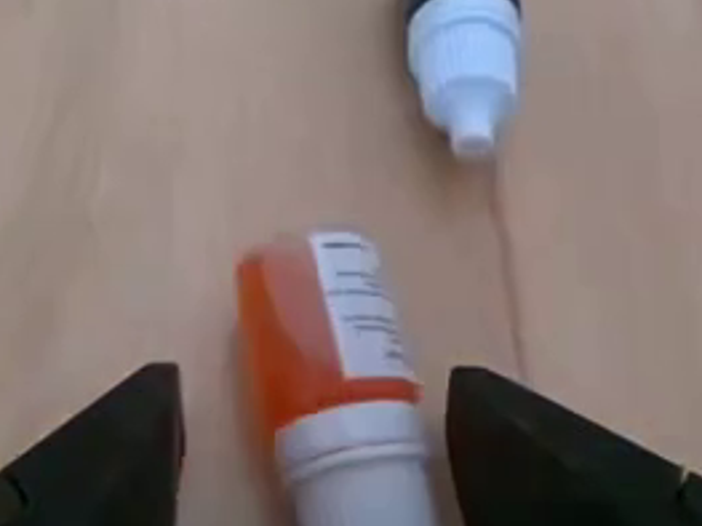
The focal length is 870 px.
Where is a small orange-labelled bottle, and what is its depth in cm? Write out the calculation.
Position in the image: (318, 319)
Edges: (274, 458), (424, 428)
Apparent span = √((424 - 274)² + (458 - 428)²) = 153 px
Real span ≈ 1.7 cm
Depth = focal length · real span / apparent span = 870 · 1.7 / 153 = 9.7 cm
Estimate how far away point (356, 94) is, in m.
0.144
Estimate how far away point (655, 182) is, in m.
0.142
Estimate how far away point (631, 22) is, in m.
0.162
